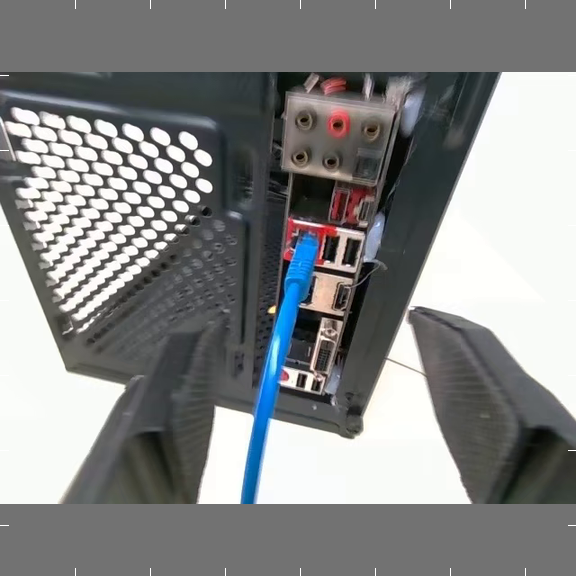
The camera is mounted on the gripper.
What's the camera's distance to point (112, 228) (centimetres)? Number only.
15.4
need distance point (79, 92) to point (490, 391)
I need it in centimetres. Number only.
15.2
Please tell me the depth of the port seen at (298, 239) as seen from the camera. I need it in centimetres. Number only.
14.6
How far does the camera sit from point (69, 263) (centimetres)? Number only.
16.9
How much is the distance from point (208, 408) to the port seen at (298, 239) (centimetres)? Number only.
8.4
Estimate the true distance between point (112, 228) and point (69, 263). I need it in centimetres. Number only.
3.5
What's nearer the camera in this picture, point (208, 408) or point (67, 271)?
point (208, 408)
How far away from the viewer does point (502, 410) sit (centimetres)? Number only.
6.3
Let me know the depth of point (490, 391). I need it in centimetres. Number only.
6.7
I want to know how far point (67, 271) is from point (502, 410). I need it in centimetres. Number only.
18.4
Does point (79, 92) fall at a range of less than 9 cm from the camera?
nope
